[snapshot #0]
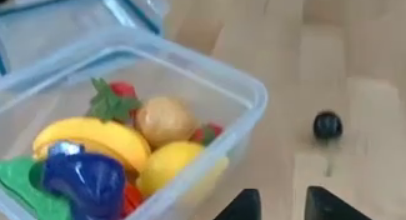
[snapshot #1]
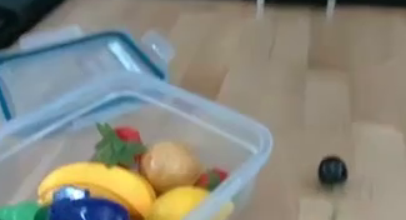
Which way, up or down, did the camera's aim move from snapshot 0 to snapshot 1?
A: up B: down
A: up
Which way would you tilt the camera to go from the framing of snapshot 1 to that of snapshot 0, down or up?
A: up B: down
B: down
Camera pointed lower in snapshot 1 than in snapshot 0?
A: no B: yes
A: no
